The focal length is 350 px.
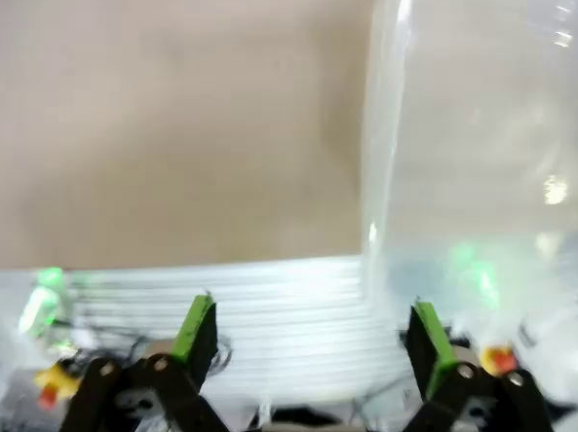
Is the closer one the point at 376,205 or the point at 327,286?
the point at 376,205

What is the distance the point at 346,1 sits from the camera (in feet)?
0.645

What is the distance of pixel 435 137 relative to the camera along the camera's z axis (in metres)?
0.251

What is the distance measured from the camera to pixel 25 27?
178 millimetres

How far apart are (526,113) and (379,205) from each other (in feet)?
0.505

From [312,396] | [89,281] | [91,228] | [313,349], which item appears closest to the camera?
[91,228]

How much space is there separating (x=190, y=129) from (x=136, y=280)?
1.063ft

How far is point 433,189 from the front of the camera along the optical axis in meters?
0.274

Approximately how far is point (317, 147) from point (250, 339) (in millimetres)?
406

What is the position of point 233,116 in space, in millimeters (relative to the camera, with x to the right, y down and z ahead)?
(-38, -68, 233)

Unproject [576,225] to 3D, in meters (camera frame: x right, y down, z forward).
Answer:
(0.331, 0.009, 0.311)

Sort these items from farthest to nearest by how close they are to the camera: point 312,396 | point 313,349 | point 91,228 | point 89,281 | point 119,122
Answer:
1. point 312,396
2. point 313,349
3. point 89,281
4. point 91,228
5. point 119,122

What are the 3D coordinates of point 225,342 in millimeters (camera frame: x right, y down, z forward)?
(-106, 212, 558)

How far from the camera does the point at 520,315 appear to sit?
387mm

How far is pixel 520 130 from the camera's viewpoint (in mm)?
250

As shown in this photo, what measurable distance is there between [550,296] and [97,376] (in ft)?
1.623

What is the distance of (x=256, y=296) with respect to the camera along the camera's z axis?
1.671 feet

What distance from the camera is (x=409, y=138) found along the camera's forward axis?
250 mm

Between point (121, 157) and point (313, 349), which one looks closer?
point (121, 157)

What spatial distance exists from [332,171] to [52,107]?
0.722 feet

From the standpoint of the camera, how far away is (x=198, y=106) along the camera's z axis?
227mm

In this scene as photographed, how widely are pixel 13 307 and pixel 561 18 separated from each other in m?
0.746

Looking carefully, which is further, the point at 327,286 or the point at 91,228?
the point at 327,286
